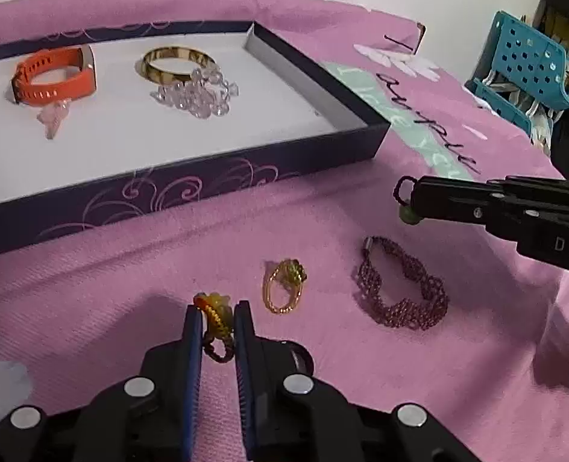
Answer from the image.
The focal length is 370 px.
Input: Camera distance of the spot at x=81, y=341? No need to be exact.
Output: Maybe 12cm.
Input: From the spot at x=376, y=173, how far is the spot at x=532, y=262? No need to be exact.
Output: That's roughly 15cm.
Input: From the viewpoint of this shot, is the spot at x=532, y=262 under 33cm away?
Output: yes
